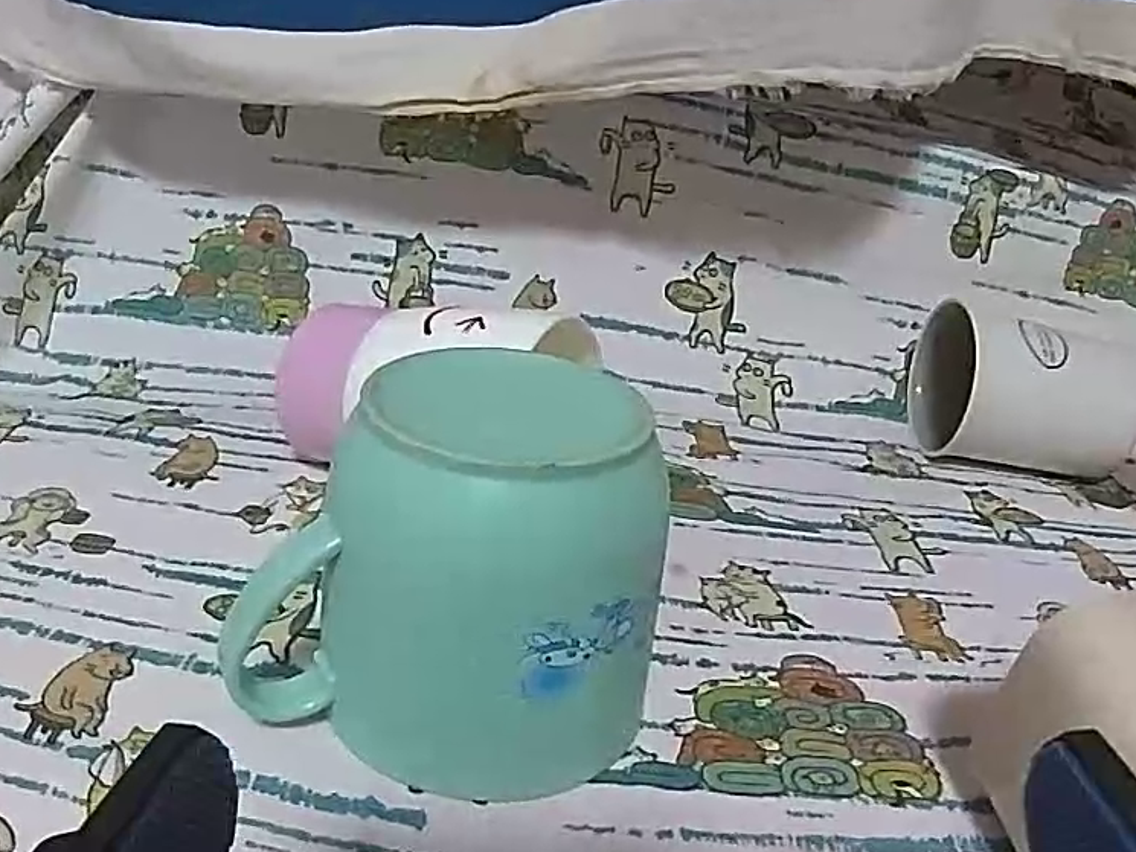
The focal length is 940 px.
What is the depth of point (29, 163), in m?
0.403
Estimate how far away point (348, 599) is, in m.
0.211
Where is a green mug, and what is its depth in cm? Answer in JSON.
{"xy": [499, 581], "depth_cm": 19.7}
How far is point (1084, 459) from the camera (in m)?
0.454
